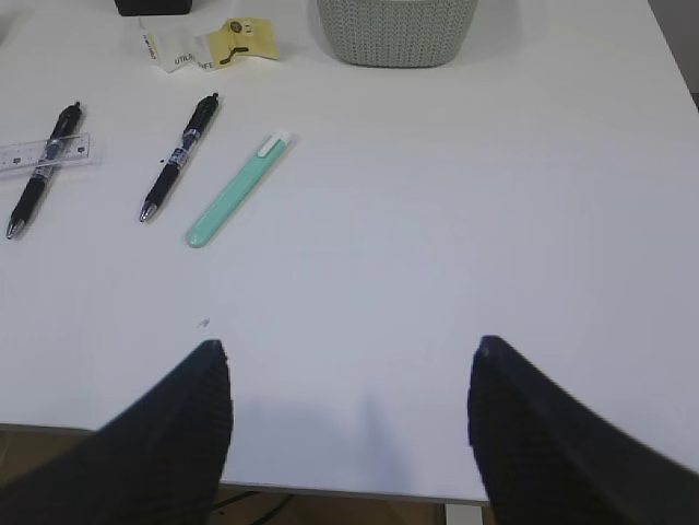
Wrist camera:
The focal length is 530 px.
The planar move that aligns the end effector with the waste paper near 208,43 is 118 millimetres left and 34 millimetres up.
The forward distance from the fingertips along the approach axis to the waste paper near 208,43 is 432 millimetres.
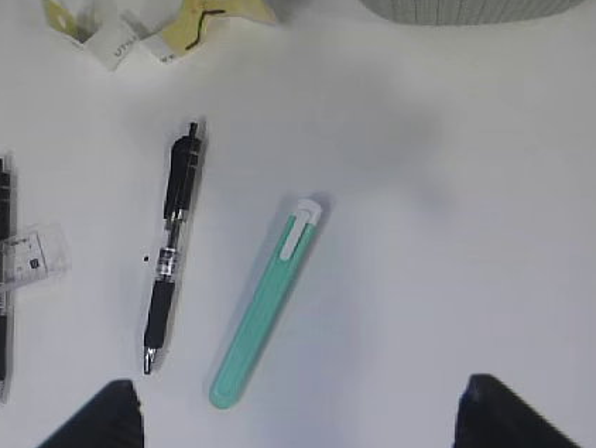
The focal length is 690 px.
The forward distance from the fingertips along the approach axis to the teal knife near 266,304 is 239 millimetres.
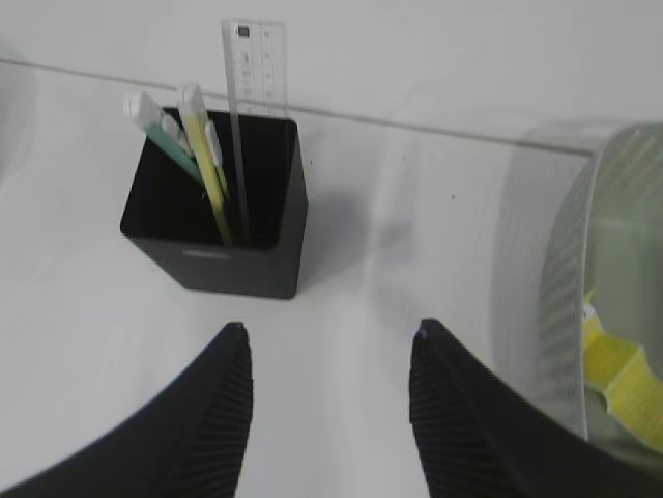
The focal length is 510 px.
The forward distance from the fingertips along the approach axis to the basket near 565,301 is 109 millimetres.
